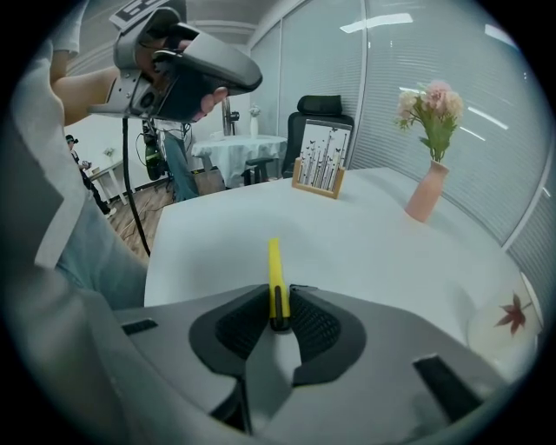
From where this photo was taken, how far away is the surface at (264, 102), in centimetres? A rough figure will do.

The depth is 157 cm.

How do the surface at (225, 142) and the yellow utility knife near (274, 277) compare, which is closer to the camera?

The yellow utility knife near (274, 277) is closer.

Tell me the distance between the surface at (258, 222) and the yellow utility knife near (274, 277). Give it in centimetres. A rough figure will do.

About 9 cm.

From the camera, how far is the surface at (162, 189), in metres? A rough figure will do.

Around 1.97 m.

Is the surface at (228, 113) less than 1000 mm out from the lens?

no

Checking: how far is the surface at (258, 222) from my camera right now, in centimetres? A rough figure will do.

19 cm, roughly.

